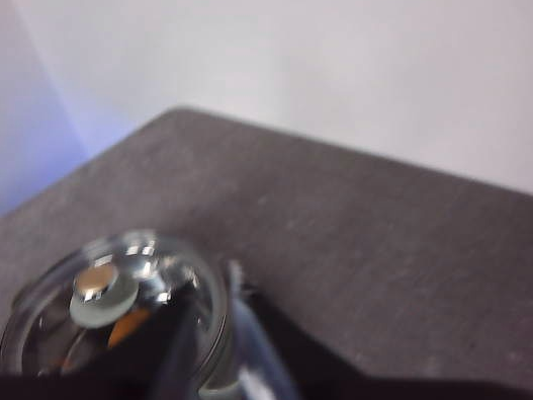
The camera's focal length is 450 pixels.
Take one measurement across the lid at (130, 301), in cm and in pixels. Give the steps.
True size ≈ 23.3 cm
Endpoints: (12, 304), (225, 299)
Size in the image = √((225 − 12)² + (304 − 299)²) = 213 px
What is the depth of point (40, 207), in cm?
88.6
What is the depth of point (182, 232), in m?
0.752
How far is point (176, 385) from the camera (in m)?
0.096
